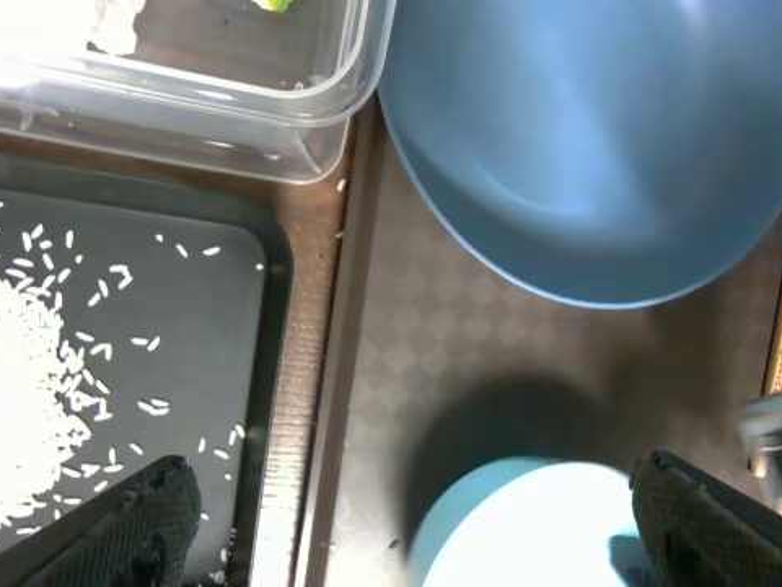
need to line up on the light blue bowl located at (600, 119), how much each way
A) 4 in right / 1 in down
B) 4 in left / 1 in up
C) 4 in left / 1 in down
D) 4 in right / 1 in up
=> D) 4 in right / 1 in up
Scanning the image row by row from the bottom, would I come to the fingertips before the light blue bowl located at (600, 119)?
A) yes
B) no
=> A) yes
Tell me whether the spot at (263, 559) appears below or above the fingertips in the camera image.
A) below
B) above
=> A) below
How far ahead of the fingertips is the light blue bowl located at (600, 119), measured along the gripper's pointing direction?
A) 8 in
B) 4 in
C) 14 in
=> A) 8 in
